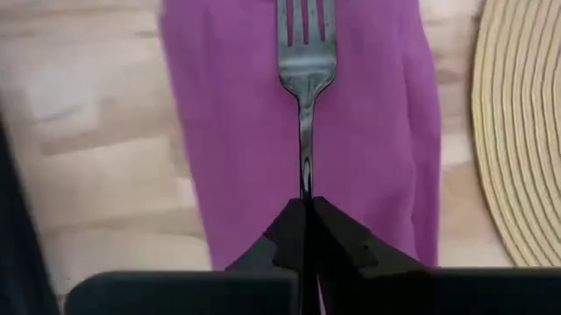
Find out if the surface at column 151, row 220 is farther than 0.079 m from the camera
Yes.
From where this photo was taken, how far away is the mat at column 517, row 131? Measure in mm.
The mat at column 517, row 131 sits about 164 mm away.
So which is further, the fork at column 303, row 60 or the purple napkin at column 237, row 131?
The purple napkin, by depth.
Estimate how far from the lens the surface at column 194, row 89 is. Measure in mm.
That's 169 mm.
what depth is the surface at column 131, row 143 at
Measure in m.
The depth is 0.177 m.
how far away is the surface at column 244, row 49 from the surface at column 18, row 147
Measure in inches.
They're about 6.2 in apart.
